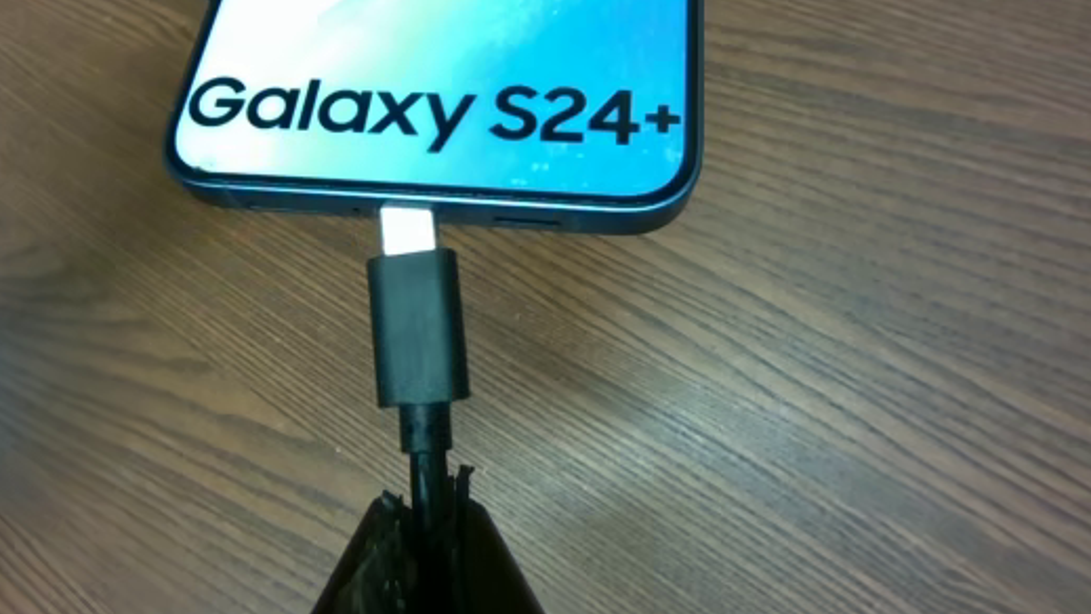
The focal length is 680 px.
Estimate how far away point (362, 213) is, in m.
0.10
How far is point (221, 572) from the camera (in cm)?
31.0
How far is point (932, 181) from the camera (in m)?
0.29
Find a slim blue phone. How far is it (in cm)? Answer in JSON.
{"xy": [448, 57], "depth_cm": 9.7}
